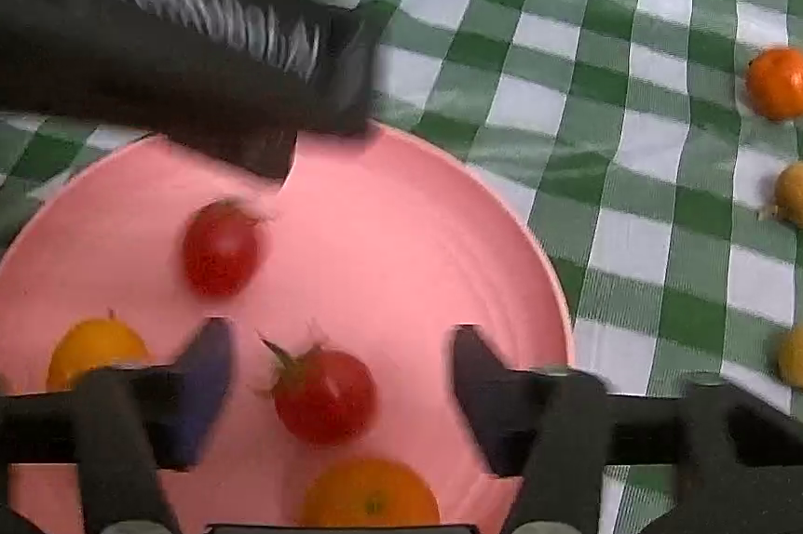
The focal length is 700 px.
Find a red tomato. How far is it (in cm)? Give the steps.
Pixel: (223, 246)
Edges: (221, 200), (221, 297)
Size in the image = 297 − 200 = 97 px
Physical size ≈ 3.4 cm
Depth = focal length × physical size / size in the image = 700 × 3.4 / 97 = 24.5 cm
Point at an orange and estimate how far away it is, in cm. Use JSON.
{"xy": [362, 493], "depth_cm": 17.1}
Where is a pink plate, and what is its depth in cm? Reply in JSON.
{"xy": [388, 249], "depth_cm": 25.4}
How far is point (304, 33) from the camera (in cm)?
8.6
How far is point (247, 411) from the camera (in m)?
0.216
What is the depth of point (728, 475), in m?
0.062
